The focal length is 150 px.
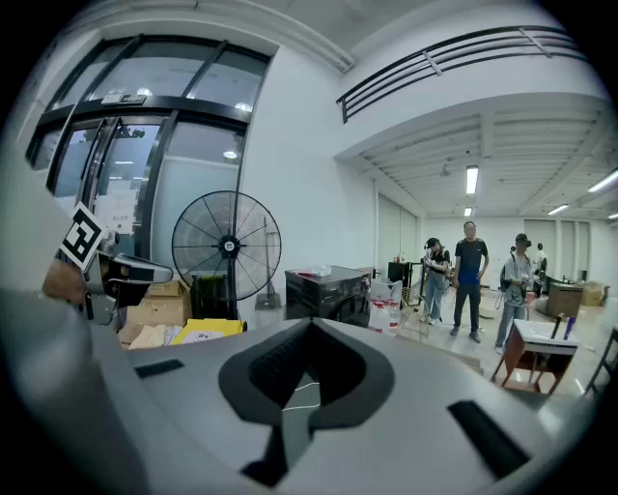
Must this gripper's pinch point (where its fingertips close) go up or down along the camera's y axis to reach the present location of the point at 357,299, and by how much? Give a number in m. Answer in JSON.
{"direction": "down", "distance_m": 0.369}

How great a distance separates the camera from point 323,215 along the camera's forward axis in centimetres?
190.5

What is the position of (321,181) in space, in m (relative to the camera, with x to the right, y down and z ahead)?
(0.125, -0.880, 1.864)

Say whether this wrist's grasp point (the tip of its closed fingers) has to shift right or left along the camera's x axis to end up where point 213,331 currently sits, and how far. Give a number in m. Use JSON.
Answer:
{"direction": "left", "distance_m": 0.591}

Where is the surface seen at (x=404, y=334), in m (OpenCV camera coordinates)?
(1.498, 1.434, 1.926)

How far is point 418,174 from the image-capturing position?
2544mm

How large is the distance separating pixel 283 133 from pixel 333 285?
1.778m

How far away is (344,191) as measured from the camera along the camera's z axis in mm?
2151

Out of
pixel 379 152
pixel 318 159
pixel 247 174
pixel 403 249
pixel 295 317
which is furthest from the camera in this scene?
pixel 403 249

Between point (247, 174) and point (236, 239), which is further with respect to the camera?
point (247, 174)

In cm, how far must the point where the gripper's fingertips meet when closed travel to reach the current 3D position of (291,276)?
112.3

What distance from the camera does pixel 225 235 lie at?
96.3 cm

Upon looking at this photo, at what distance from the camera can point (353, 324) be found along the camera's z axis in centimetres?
107.5

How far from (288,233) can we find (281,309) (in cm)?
80.3

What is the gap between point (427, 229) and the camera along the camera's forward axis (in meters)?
4.949

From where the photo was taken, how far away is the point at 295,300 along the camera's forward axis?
113.4 cm

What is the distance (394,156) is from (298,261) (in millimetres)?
2388

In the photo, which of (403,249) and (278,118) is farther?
(403,249)

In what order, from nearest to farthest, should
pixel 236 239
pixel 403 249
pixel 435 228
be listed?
pixel 236 239 → pixel 403 249 → pixel 435 228

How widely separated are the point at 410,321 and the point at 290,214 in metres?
2.916

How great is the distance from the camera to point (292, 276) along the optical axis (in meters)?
1.191

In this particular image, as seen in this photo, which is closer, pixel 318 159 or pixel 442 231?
pixel 318 159

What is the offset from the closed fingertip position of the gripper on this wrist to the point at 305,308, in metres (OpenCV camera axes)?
(-0.038, 0.402, 0.913)

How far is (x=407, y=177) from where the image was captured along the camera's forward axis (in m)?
2.774

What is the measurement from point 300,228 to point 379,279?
5.707 feet

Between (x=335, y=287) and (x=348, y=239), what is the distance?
1.379 meters

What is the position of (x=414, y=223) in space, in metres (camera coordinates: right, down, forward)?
(4.064, -0.904, 5.040)
